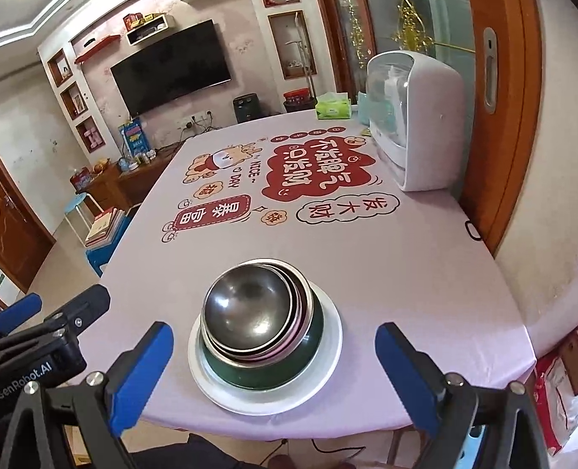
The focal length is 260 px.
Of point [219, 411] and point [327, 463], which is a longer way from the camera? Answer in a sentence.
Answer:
Point [327, 463] sits farther back.
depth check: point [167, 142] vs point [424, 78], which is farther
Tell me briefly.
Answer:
point [167, 142]
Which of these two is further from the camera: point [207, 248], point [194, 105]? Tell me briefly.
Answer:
Probably point [194, 105].
